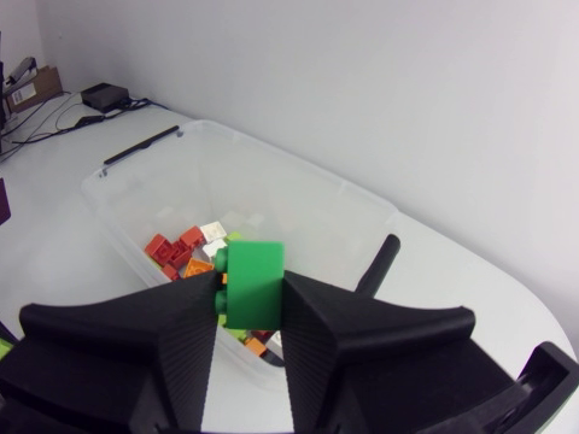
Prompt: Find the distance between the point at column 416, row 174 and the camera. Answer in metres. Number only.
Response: 0.468

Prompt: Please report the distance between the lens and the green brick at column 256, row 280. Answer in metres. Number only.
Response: 0.092

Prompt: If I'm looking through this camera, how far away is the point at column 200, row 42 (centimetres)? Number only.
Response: 55.0

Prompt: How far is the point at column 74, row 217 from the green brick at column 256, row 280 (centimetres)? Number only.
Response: 50.4

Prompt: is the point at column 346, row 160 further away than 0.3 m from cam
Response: yes

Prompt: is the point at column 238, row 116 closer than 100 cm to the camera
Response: yes

